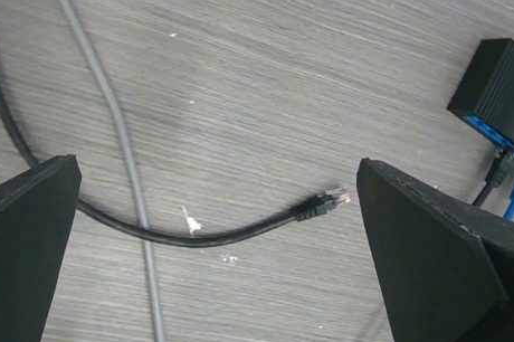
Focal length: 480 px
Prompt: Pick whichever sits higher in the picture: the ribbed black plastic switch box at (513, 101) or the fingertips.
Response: The ribbed black plastic switch box at (513, 101) is higher in the picture.

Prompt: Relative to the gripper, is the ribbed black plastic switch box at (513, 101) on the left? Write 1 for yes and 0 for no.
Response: 0

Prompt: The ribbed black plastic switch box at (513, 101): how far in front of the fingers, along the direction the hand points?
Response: Roughly 0.156 m ahead of the tips.

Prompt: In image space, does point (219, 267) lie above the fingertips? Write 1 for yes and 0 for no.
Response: 0.

